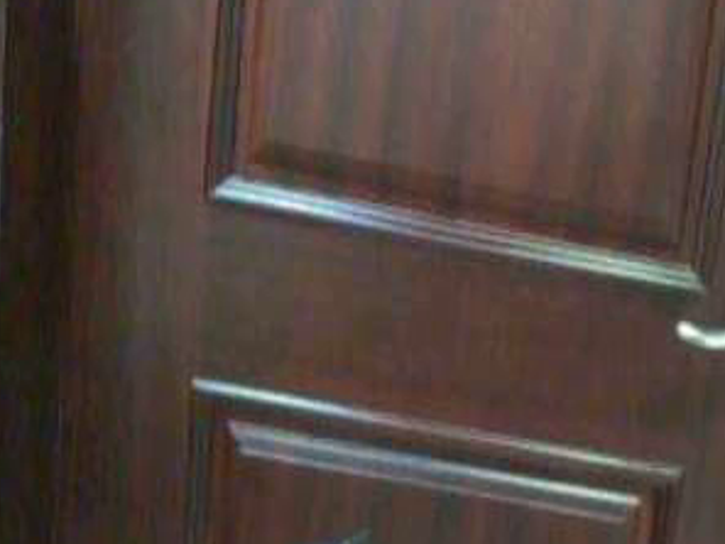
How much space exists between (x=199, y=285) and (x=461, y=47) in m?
0.265

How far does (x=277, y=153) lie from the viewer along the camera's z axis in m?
0.682

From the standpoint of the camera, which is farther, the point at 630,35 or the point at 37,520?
the point at 37,520

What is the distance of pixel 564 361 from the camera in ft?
2.159

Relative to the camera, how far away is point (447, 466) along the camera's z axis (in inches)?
26.99

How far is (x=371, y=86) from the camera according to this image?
0.663 metres

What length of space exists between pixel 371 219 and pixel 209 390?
17.8 centimetres

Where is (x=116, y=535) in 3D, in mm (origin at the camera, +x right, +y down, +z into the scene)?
(-208, 172, 740)

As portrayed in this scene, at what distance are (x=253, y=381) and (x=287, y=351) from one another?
0.116 feet

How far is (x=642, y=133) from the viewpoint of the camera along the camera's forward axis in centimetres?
62.8

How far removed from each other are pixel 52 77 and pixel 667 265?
0.499m

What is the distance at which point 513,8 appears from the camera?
25.06 inches

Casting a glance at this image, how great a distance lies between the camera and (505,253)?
655mm

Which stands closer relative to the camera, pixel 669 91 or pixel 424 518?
pixel 669 91

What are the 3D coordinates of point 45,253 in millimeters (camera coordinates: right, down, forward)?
(-241, -10, 680)

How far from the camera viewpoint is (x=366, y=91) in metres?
0.664

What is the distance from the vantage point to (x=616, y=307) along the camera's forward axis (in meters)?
0.645

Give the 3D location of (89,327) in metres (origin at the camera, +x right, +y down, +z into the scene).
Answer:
(-0.222, 0.035, 0.721)

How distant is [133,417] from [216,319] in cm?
9.8

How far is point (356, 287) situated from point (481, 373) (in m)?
0.119

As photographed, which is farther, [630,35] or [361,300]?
[361,300]
